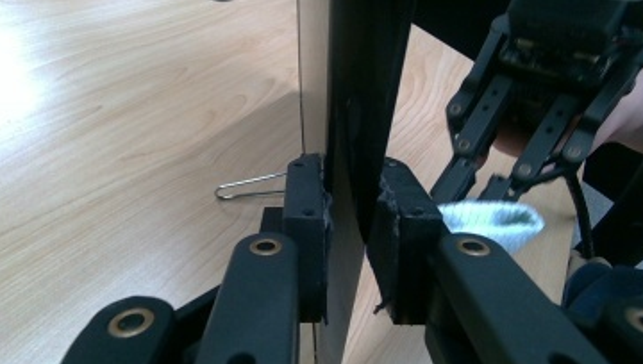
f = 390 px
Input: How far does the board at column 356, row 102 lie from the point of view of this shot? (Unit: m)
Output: About 0.078 m
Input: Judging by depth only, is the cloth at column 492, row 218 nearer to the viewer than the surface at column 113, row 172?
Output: Yep
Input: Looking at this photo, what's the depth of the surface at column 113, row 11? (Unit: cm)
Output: About 40.7 cm
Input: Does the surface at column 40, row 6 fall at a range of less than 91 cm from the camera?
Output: Yep
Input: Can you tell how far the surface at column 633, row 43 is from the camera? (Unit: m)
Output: About 0.180 m
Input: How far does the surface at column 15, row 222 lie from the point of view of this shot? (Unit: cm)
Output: About 23.8 cm
